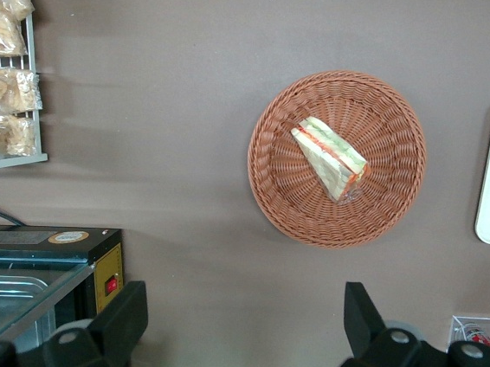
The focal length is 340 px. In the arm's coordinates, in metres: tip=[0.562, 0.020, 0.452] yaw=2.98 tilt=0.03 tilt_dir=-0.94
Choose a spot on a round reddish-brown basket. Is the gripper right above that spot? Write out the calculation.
Round reddish-brown basket: pixel (271, 175)
Spot straight below the gripper: (270, 173)
Gap right in the picture ≈ 0.001 m
Gap up in the picture ≈ -0.003 m
Picture right, in the arm's axes = (cos(yaw), sin(yaw)) = (cos(2.98), sin(2.98)) = (-0.987, 0.161)
Picture up, in the arm's axes = (-sin(yaw), cos(yaw)) = (-0.161, -0.987)
Move = gap right × picture right + gap up × picture up = 0.001 × (-0.987, 0.161) + (-0.003) × (-0.161, -0.987) = (-0.001, 0.003) m
Target = tip + move = (0.562, 0.020) + (-0.001, 0.003) = (0.561, 0.023) m
Length of the move = √((-0.001)² + 0.003²) = 0.003 m
Lined up (within 0.02 m)? 0.003 < 0.02, so yes
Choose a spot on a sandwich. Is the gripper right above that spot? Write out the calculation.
Sandwich: pixel (330, 157)
Spot straight below the gripper: (270, 173)
Gap right in the picture ≈ 0.092 m
Gap up in the picture ≈ 0.034 m
Picture right, in the arm's axes = (cos(yaw), sin(yaw)) = (cos(2.98), sin(2.98)) = (-0.987, 0.161)
Picture up, in the arm's axes = (-sin(yaw), cos(yaw)) = (-0.161, -0.987)
Move = gap right × picture right + gap up × picture up = 0.092 × (-0.987, 0.161) + 0.034 × (-0.161, -0.987) = (-0.096, -0.019) m
Target = tip + move = (0.562, 0.020) + (-0.096, -0.019) = (0.466, 0.001) m
Length of the move = √((-0.096)² + (-0.019)²) = 0.098 m
Lined up (within 0.02 m)? 0.098 ≥ 0.02, so no
